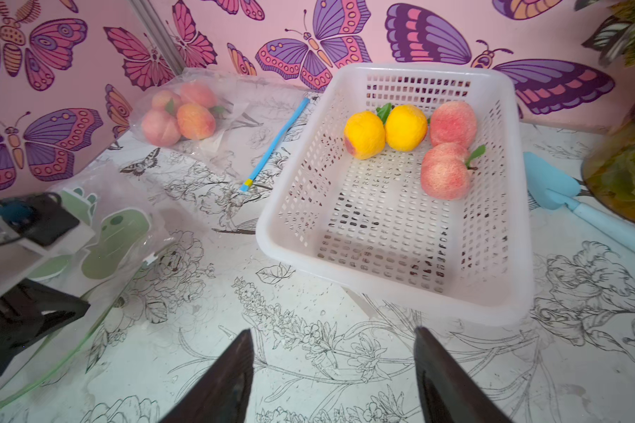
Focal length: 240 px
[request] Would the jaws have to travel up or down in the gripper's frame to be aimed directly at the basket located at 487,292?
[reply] down
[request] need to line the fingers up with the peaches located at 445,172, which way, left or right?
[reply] right
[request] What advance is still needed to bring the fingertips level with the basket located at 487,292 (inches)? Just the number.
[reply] 4.3
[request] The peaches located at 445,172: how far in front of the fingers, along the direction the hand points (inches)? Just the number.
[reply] 9.5
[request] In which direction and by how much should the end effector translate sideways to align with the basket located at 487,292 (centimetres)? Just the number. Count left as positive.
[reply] -14.8
